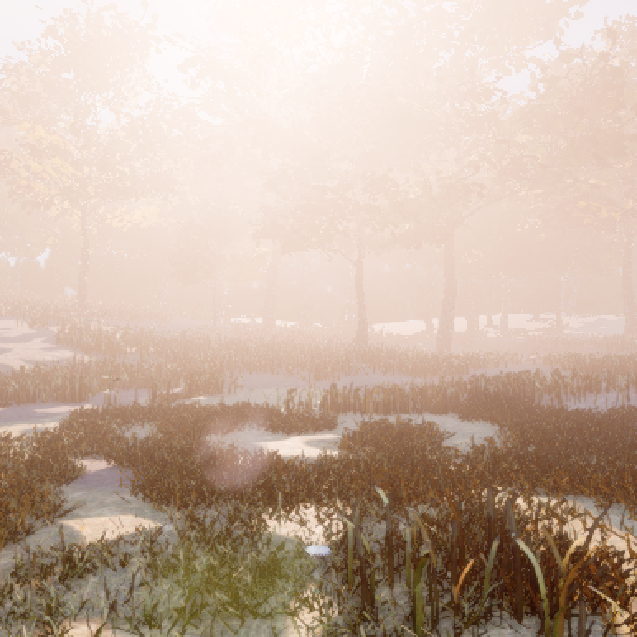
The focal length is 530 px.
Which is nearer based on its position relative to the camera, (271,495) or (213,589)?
(213,589)

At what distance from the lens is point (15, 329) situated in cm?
3762

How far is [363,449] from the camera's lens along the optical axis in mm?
13102

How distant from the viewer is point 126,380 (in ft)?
97.5

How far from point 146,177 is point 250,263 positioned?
14149mm

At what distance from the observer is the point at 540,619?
18.4 feet

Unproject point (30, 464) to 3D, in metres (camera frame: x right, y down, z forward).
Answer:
(-6.56, 3.34, 11.00)

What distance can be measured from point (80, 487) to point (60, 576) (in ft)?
15.0

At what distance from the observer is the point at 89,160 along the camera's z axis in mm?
43811

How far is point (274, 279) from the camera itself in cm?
5650

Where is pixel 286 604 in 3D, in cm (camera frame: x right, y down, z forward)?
(-37, 311, 558)

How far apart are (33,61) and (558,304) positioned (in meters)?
64.5

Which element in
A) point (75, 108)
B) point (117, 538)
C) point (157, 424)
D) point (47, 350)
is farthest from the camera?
point (75, 108)

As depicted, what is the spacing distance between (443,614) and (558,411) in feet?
46.8

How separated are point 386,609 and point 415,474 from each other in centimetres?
456

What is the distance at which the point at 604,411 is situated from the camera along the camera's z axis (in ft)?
62.8

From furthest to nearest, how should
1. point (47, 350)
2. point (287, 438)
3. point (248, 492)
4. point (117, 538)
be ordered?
point (47, 350) > point (287, 438) > point (248, 492) > point (117, 538)

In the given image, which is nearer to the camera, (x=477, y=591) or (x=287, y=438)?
(x=477, y=591)

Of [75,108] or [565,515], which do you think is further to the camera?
[75,108]

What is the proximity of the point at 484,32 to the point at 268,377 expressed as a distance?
122 feet

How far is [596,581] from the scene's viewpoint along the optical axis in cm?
607

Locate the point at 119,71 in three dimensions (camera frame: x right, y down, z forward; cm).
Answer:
(-1788, -2184, 4592)

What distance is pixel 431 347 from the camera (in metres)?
59.5
